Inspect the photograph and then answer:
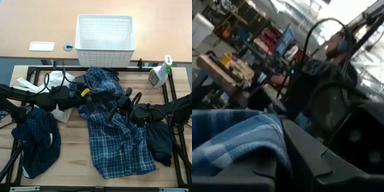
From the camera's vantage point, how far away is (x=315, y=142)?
0.083m

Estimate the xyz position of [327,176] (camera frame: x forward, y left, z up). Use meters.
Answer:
(0.061, -0.010, -0.020)

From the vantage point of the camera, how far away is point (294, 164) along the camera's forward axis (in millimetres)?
80

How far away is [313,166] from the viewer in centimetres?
6.6

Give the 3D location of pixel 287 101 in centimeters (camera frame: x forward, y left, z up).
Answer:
(60.5, 0.3, -1.3)

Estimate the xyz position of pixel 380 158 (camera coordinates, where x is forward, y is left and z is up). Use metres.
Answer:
(0.173, -0.064, -0.043)

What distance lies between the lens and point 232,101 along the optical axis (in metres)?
1.610

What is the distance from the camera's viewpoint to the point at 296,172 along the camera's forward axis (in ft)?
0.254

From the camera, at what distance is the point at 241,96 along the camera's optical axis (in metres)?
1.601

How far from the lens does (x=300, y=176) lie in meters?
0.074

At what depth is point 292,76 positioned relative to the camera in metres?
0.640

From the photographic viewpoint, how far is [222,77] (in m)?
1.574
